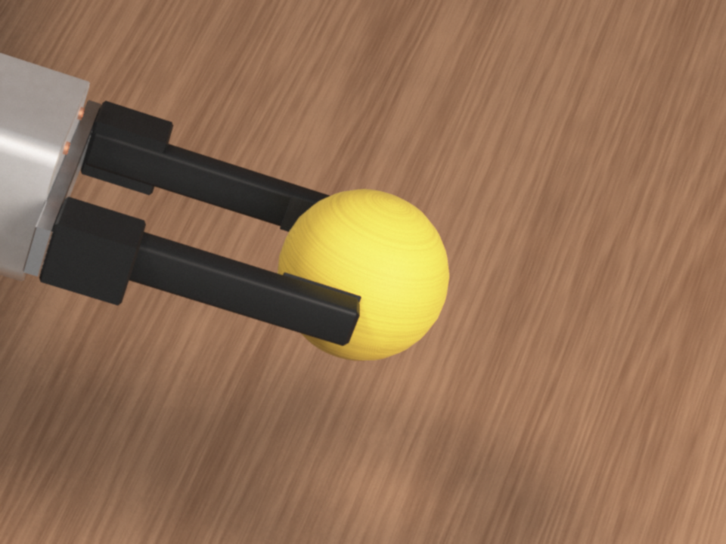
Q1. Is the spot at (x=694, y=3) out past 500 millimeters from the camera? (yes/no)
A1. yes

Q2. Is the ball near (x=372, y=267) out past 300 millimeters from the camera? (yes/no)
A2. yes

Q3. Is the spot at (x=77, y=183) out past 1600 millimeters from the camera? (yes/no)
A3. no

Q4. Is the spot at (x=391, y=242) out past 1000 millimeters from the camera? (yes/no)
A4. no

Q5. Is the spot at (x=41, y=239) out past 400 millimeters from the camera? (yes/no)
A5. yes

Q6. Is the spot at (x=432, y=424) out past 1200 millimeters from the camera? (yes/no)
A6. no

